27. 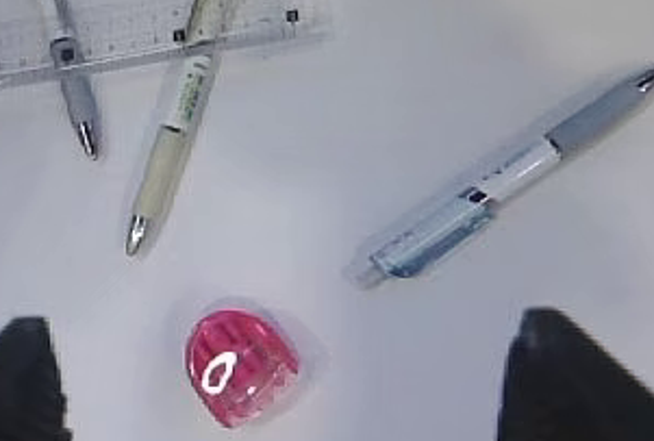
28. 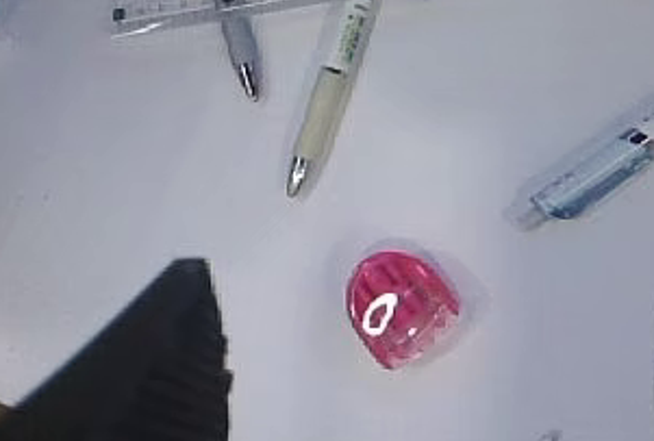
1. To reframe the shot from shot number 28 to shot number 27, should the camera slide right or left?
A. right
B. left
A. right
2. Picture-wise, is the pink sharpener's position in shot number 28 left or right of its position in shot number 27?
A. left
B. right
B. right
